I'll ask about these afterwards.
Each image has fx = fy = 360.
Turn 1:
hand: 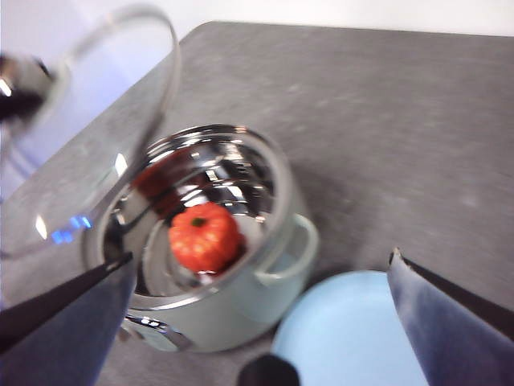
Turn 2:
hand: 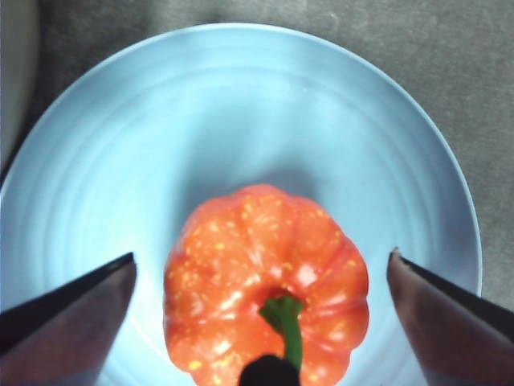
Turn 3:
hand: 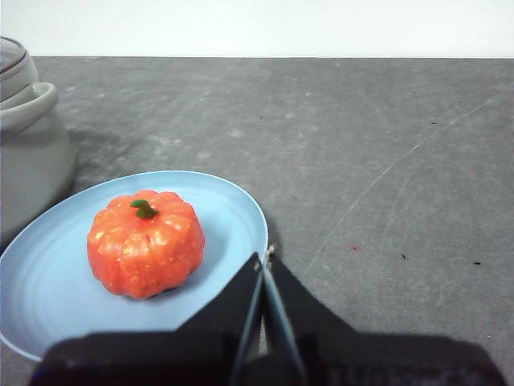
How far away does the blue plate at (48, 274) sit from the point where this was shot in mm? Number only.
285
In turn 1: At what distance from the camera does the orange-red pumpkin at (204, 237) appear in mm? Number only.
380
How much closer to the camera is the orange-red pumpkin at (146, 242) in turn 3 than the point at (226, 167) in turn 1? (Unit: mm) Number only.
227
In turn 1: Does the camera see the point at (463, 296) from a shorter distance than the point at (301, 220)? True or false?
true
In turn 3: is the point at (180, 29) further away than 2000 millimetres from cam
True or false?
false
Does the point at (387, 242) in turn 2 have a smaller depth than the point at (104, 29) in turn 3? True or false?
true
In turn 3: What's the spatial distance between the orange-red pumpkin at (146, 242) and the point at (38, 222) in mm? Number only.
132
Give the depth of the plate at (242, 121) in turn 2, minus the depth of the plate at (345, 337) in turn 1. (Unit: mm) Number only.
-205
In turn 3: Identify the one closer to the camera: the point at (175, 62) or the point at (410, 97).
point at (410, 97)
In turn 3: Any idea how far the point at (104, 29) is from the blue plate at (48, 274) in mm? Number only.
675
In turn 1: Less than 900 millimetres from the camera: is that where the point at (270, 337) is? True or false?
true
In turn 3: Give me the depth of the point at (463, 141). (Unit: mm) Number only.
422
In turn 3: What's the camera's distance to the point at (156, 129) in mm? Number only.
498
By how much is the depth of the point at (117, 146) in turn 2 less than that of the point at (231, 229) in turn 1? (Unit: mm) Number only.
227
